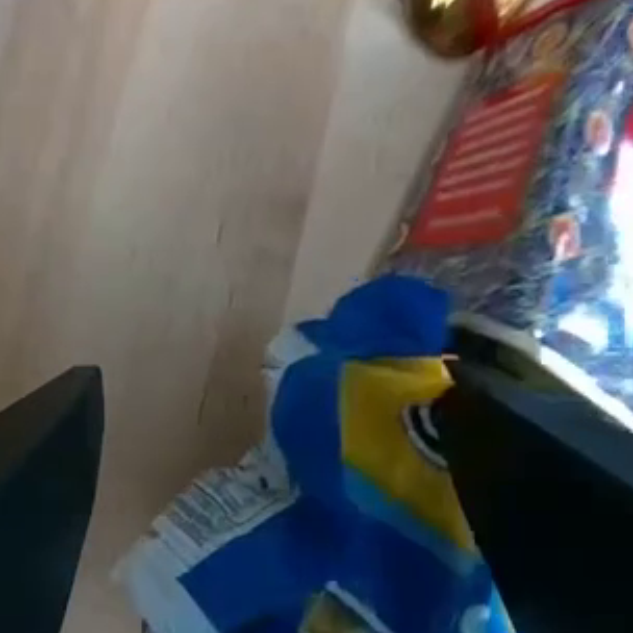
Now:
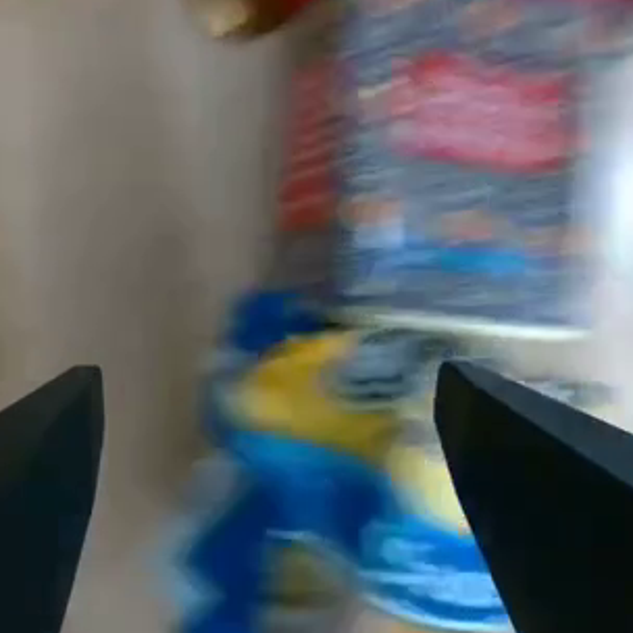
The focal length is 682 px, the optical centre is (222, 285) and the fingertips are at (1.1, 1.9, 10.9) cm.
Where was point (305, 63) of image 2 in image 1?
[496, 90]
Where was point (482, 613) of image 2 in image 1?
out of view
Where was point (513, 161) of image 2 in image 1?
out of view
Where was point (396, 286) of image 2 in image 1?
[560, 329]
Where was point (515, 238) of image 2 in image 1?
out of view
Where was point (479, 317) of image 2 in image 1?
[631, 412]
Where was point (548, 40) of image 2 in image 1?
out of view
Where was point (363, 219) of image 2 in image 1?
[556, 239]
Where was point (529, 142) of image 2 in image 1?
out of view
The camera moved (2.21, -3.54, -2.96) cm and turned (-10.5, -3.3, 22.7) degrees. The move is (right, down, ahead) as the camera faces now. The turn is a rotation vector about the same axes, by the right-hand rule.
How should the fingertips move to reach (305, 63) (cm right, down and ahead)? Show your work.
In image 1: (496, 90)
Lens distortion: small
Corrected for the turn = (496, 90) rotated by (10.5, 3.3, -22.7) degrees = (434, -171)
Disparity in y = -171 − 63 = -234 px
Pixels from centre = -171 − 285 = -456 px
Depth = (focal length × move down − pixels from centre × move ahead) ÷ disparity = (682 × (-3.54) − (-456) × (-2.96)) ÷ (-234) = (-2414.28 − 1349.76) ÷ (-234) = -3764.04 ÷ (-234) = 16.1 cm
Right of the camera = (x − centre x) × depth ÷ focal length = (305 − 222) × 16.1 ÷ 682 = 2.0 cm
Down from the camera = (y − centre y) × depth ÷ focal length = (63 − 285) × 16.1 ÷ 682 = -5.2 cm
From the fingertips = (right, down, depth) − fingertips = (2.0, -5.2, 16.1) − (1.1, 1.9, 10.9) = (0.9, -7.1, 5.2) cm
Between the fingers? no
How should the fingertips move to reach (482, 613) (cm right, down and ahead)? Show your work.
In image 1: out of view, so can't triangulate
Depth by eye ≈ 13.7 cm
Right of the camera = (x − centre x) × depth ÷ focal length = (482 − 222) × 13.7 ÷ 682 = 5.2 cm
Down from the camera = (y − centre y) × depth ÷ focal length = (613 − 285) × 13.7 ÷ 682 = 6.6 cm
From the fingertips = (right, down, depth) − fingertips = (5.2, 6.6, 13.7) − (1.1, 1.9, 10.9) = (4.1, 4.7, 2.8) cm
Between the fingers? no
